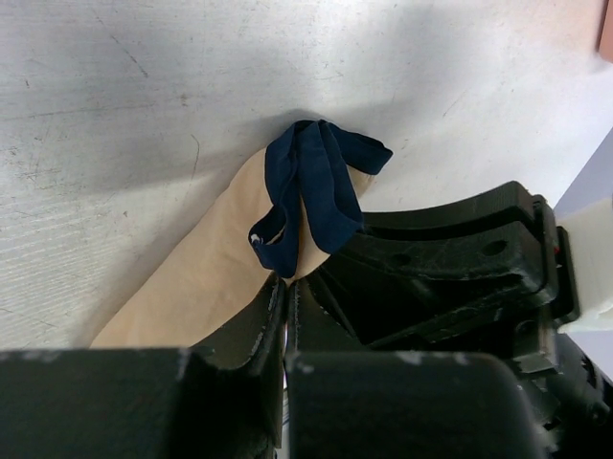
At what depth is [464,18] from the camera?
7.88 inches

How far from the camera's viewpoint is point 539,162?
0.405m

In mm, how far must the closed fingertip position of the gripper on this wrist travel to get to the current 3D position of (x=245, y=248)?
25

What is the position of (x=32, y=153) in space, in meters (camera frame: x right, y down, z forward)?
(-0.090, -0.027, 0.123)

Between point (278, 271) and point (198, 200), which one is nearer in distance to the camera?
point (278, 271)

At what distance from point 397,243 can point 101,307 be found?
0.143 metres

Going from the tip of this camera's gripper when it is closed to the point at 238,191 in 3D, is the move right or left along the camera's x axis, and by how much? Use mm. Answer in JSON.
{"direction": "left", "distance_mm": 25}

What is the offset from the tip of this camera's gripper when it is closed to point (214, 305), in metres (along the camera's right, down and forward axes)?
(-0.034, 0.014, 0.015)

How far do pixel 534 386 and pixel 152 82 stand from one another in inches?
6.88

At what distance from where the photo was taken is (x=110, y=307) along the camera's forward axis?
185 millimetres

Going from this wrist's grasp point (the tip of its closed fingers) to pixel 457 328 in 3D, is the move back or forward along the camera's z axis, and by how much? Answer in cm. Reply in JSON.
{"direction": "back", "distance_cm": 1.9}

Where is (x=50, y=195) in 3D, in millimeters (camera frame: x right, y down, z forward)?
(-92, -14, 135)

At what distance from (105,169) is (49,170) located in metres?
0.018

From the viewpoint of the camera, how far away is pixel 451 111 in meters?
0.249

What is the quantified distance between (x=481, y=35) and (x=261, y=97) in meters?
0.146

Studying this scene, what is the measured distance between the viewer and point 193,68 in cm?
13.6

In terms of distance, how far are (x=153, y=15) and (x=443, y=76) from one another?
0.551ft

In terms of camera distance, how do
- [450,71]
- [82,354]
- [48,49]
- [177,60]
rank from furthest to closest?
1. [450,71]
2. [177,60]
3. [48,49]
4. [82,354]

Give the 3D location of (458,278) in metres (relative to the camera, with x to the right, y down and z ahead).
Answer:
(0.049, 0.014, 0.120)

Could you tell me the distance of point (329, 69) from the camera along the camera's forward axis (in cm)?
17.1

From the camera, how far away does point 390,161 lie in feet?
0.801

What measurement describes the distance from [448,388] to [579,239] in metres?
0.134

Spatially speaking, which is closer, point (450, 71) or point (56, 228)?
point (56, 228)

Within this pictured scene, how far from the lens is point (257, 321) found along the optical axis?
3.65 inches

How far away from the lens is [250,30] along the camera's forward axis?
0.139 m

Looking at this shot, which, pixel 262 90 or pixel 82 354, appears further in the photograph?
pixel 262 90

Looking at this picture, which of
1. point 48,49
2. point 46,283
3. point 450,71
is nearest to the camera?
point 48,49
